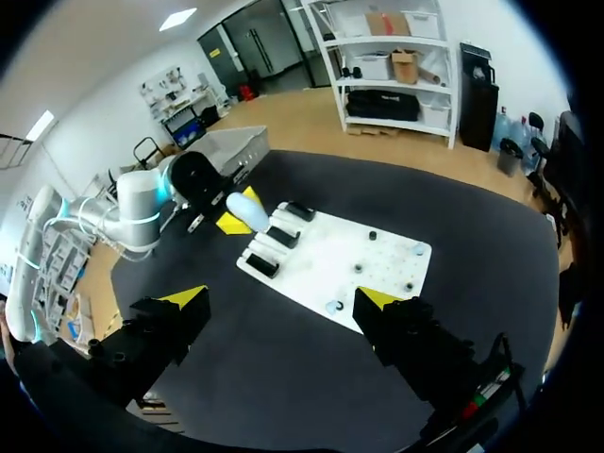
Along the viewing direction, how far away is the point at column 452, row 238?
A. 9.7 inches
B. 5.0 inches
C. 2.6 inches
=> A.
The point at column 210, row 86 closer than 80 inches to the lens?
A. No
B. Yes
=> A.
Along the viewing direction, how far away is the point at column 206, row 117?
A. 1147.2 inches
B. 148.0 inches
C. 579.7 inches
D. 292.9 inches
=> B.
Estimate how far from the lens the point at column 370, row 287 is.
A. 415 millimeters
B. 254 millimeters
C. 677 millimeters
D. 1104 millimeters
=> B.
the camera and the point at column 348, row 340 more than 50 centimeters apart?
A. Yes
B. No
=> B.
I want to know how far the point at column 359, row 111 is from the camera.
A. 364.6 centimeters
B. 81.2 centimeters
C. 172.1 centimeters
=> C.
